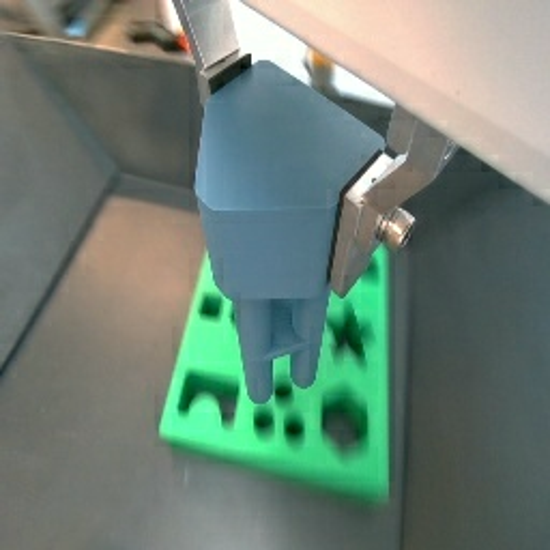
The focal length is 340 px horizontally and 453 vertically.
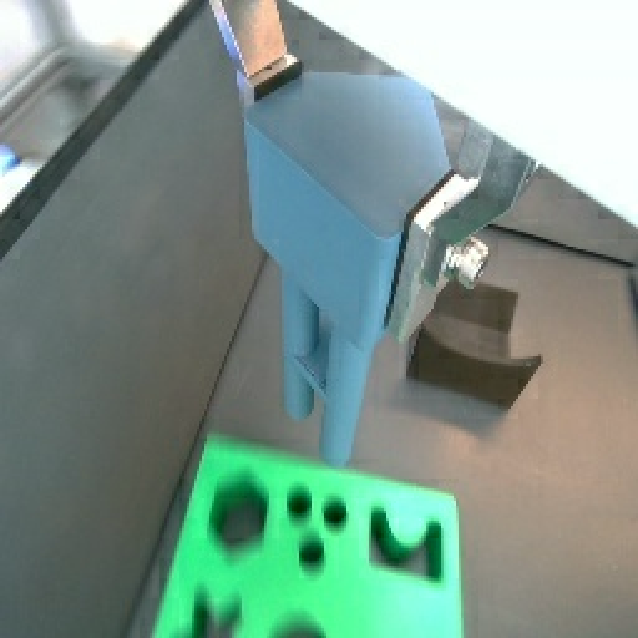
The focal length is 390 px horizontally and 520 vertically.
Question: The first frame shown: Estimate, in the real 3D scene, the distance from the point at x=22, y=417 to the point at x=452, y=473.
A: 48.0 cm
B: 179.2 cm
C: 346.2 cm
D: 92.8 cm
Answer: A

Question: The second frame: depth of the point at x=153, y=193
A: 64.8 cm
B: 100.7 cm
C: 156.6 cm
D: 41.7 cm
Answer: D

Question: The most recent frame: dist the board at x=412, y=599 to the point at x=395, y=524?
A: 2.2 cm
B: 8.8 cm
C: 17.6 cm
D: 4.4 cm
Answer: D

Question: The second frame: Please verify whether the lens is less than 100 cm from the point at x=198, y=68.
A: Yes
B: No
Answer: A

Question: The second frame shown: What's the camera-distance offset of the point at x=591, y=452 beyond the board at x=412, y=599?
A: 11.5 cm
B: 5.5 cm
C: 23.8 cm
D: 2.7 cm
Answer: A

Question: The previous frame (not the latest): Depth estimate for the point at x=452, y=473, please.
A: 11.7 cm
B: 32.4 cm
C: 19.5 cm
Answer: B

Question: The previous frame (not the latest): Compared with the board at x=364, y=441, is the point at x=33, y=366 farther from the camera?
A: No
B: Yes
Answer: B

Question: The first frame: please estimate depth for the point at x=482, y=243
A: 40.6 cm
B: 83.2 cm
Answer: A

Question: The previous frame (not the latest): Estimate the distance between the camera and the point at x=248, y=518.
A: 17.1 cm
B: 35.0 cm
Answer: B

